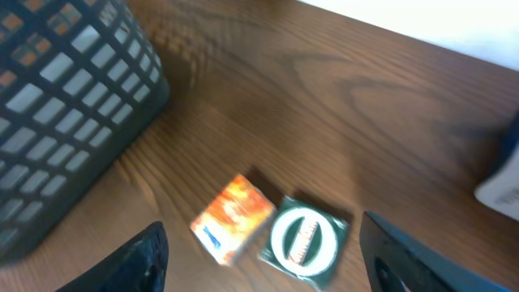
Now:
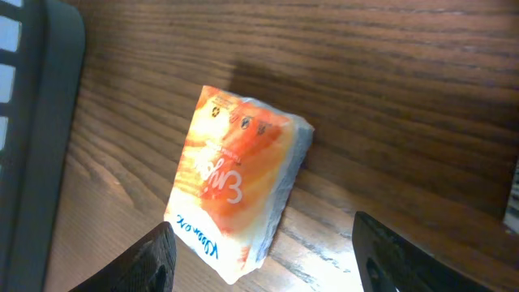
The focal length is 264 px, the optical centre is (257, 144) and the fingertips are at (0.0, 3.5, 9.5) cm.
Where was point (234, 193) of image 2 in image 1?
[240, 225]
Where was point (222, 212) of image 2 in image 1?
[231, 232]
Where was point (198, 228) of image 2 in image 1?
[213, 235]
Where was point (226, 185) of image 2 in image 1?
[237, 220]
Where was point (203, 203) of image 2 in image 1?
[222, 224]
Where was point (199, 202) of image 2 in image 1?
[220, 223]
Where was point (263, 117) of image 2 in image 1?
[262, 200]
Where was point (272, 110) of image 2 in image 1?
[266, 199]
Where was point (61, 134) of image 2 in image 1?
[118, 146]
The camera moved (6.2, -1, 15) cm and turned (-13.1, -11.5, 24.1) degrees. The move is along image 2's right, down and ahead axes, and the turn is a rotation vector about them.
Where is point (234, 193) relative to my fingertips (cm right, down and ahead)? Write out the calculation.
In image 1: (240, 225)
Lens distortion: small
Corrected for the turn = (240, 225) rotated by (13.1, 11.5, -24.1) degrees = (313, 154)
Parallax in x = 313 - 234 = 79 px
Pixels from centre = 313 - 257 = 56 px
Depth = (focal length * move right - pixels from centre * move ahead) / parallax = (264 * 6.2 - 56 * 15) / 79 = (1636.8 - 840) / 79 = 796.8 / 79 = 10.1 cm
Right of the camera = (x - centre x) * depth / focal length = (234 - 257) * 10.1 / 264 = -0.9 cm
Down from the camera = (y - centre y) * depth / focal length = (193 - 144) * 10.1 / 264 = 1.9 cm
Offset = (right, down, depth) - fingertips = (-0.9, 1.9, 10.1) - (0.0, 3.5, 9.5) = (-0.9, -1.6, 0.6) cm
Between the fingers? maybe
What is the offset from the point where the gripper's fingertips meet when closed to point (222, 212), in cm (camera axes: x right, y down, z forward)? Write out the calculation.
In image 1: (231, 232)
Lens distortion: small
Corrected for the turn = (231, 232) rotated by (13.1, 11.5, -24.1) degrees = (307, 163)
Parallax in x = 307 - 222 = 85 px
Pixels from centre = 307 - 257 = 50 px
Depth = (focal length * move right - pixels from centre * move ahead) / parallax = (264 * 6.2 - 50 * 15) / 85 = (1636.8 - 750) / 85 = 886.8 / 85 = 10.4 cm
Right of the camera = (x - centre x) * depth / focal length = (222 - 257) * 10.4 / 264 = -1.4 cm
Down from the camera = (y - centre y) * depth / focal length = (212 - 144) * 10.4 / 264 = 2.7 cm
Offset = (right, down, depth) - fingertips = (-1.4, 2.7, 10.4) - (0.0, 3.5, 9.5) = (-1.4, -0.8, 0.9) cm
Between the fingers? maybe
